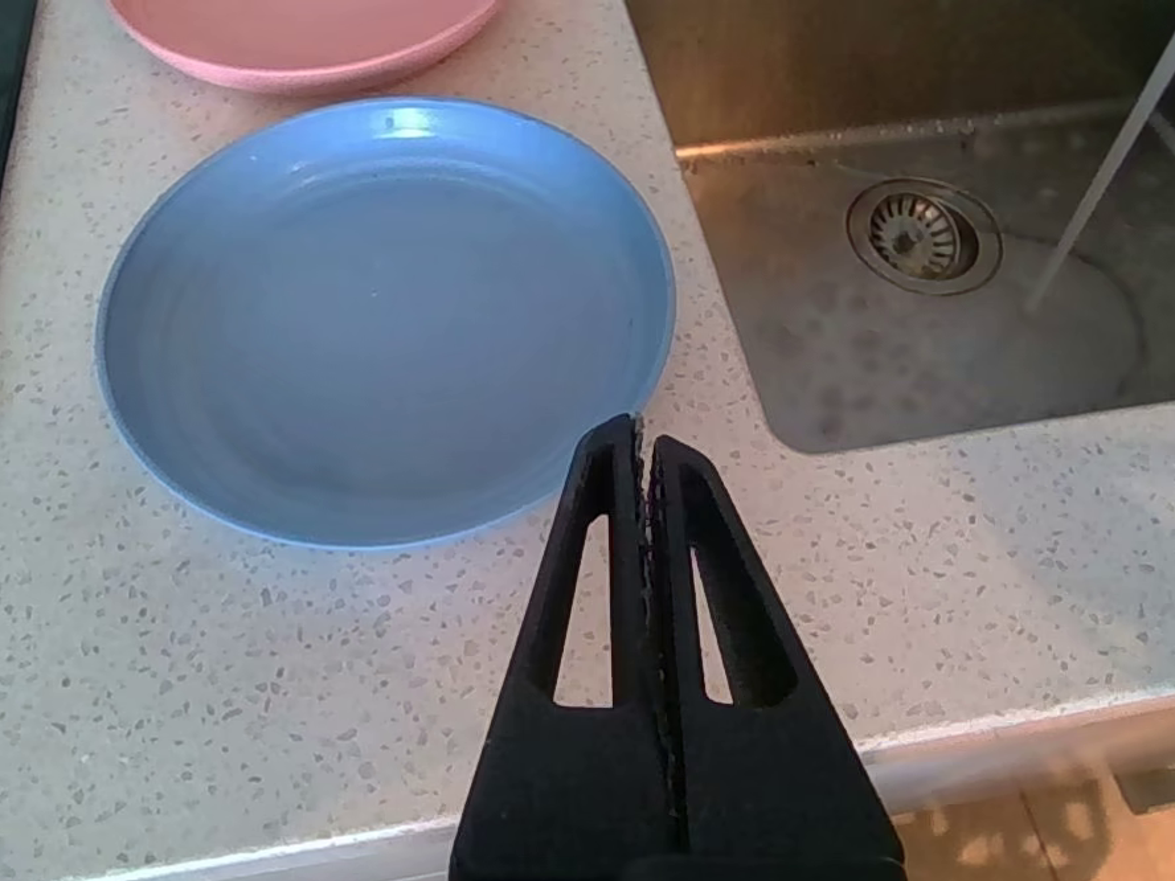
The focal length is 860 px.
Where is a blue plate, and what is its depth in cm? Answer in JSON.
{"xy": [388, 308], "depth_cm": 32.0}
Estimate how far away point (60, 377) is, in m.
0.304
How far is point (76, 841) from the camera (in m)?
0.236
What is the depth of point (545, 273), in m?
0.327
